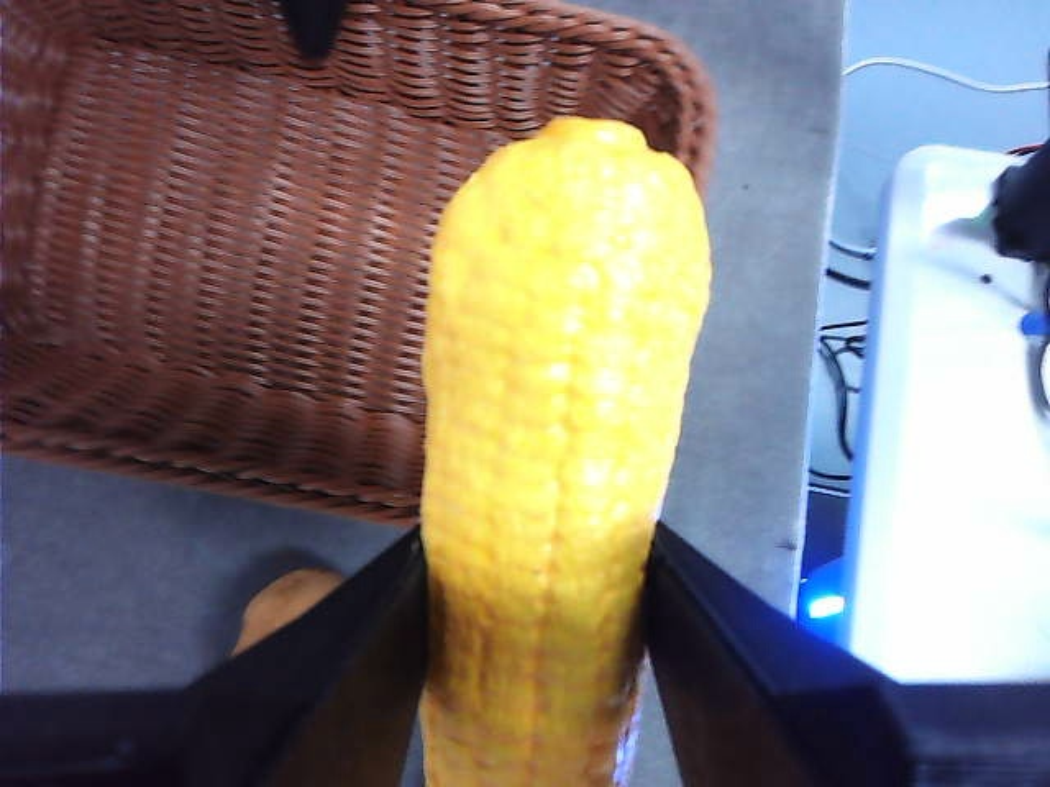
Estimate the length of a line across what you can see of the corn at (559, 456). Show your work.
True size ≈ 3.7 cm
Edges: (425, 445), (672, 466)
Size in the image = √((672 − 425)² + (466 − 445)²) = 248 px
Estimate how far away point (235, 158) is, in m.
0.36
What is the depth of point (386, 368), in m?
0.36
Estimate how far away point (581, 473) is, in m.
0.10
